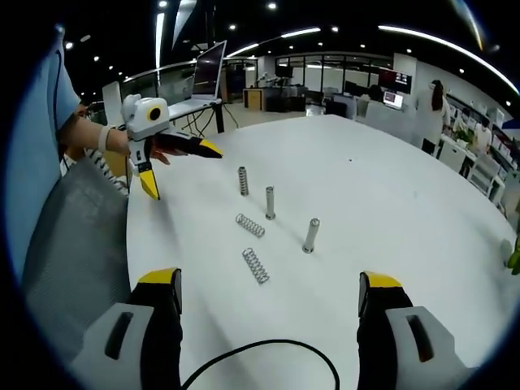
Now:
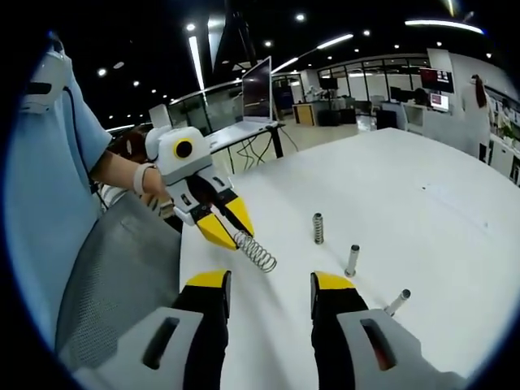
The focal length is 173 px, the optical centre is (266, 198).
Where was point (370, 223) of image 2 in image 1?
[294, 183]
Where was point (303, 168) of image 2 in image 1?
[240, 141]
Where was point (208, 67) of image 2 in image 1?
[168, 46]
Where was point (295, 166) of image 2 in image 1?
[235, 140]
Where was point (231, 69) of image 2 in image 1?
[190, 49]
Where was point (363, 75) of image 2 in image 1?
[321, 67]
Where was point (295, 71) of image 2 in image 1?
[253, 57]
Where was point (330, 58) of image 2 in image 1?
[291, 47]
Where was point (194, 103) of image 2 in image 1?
[147, 82]
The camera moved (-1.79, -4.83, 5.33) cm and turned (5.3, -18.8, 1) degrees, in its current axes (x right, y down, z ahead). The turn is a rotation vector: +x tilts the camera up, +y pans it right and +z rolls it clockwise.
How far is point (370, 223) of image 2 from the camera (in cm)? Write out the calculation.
In image 1: (294, 183)
Lens distortion: too large to triangulate
Depth by eye ≈ 27.8 cm
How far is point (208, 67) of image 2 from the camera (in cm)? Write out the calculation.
In image 1: (168, 46)
Lens distortion: too large to triangulate
Depth by eye ≈ 380.0 cm
